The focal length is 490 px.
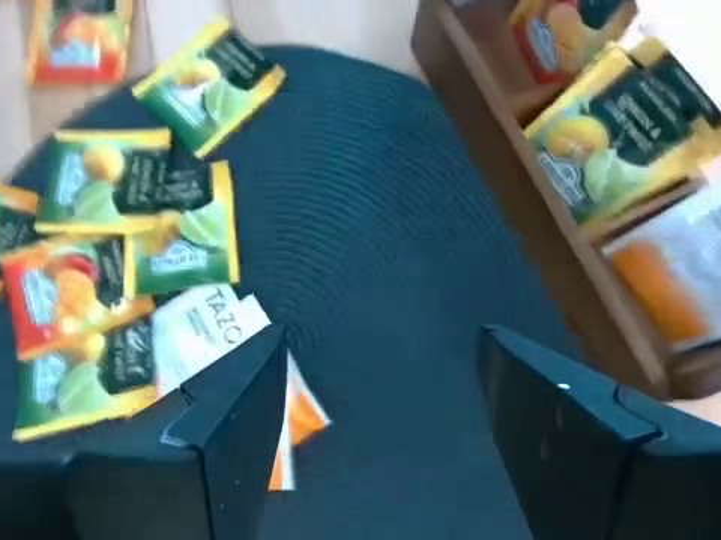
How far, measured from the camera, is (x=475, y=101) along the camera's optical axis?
271 millimetres

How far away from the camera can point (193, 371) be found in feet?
0.851

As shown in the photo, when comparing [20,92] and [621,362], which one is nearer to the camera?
[621,362]

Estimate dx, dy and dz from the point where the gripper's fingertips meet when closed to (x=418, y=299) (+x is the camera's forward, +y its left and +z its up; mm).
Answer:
(168, -25, 2)

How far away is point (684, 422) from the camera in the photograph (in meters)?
0.066

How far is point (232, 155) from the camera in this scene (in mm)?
297

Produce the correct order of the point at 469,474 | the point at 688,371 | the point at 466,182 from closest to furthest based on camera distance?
the point at 688,371 → the point at 469,474 → the point at 466,182

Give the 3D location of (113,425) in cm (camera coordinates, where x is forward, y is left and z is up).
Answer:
(25.8, 13.3, -8.4)

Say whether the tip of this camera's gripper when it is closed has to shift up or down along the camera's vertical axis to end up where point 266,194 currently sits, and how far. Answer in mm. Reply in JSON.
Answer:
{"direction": "up", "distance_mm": 64}

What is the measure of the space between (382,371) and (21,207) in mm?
235

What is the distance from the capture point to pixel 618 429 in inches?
2.52

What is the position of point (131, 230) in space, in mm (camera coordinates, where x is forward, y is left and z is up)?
(281, 134, 23)

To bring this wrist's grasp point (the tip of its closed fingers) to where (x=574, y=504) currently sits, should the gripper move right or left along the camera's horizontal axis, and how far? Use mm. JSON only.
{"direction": "right", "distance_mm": 25}

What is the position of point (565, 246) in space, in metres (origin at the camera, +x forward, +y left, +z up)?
(0.240, -0.100, 0.011)

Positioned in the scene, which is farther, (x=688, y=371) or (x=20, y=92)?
(x=20, y=92)

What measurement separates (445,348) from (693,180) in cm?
14.5

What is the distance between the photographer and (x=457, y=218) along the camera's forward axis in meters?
0.289

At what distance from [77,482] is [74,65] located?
35.7 centimetres

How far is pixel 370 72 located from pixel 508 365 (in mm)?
262

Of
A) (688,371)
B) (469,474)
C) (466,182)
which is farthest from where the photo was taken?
(466,182)

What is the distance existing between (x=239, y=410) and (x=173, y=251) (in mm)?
230

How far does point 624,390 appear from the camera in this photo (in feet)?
0.248

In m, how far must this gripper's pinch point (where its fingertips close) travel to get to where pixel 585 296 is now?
0.172

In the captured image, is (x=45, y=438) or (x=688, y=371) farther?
(x=45, y=438)

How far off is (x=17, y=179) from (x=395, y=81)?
24.3cm

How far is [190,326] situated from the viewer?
267mm

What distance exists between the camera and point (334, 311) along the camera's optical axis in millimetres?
276
